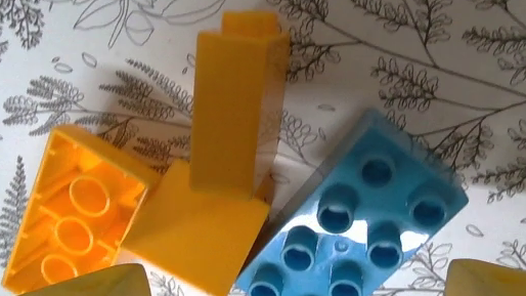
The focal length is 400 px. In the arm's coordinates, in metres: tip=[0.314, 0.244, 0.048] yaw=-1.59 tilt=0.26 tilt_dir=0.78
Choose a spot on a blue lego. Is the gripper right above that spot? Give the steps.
Blue lego: at (382, 195)
Spot straight below the gripper: (306, 250)
Gap right in the picture ≈ 0.019 m
Gap up in the picture ≈ 0.016 m
Picture right, in the arm's axes = (cos(yaw), sin(yaw)) = (cos(-1.59), sin(-1.59)) = (-0.019, -1.000)
Picture up, in the arm's axes = (-sin(yaw), cos(yaw)) = (1.000, -0.019)
Move = gap right × picture right + gap up × picture up = 0.019 × (-0.019, -1.000) + 0.016 × (1.000, -0.019) = (0.016, -0.019) m
Target = tip + move = (0.314, 0.244) + (0.016, -0.019) = (0.330, 0.225) m
Length of the move = √(0.016² + (-0.019)²) = 0.025 m
Lined up (within 0.02 m)? 0.025 ≥ 0.02, so no
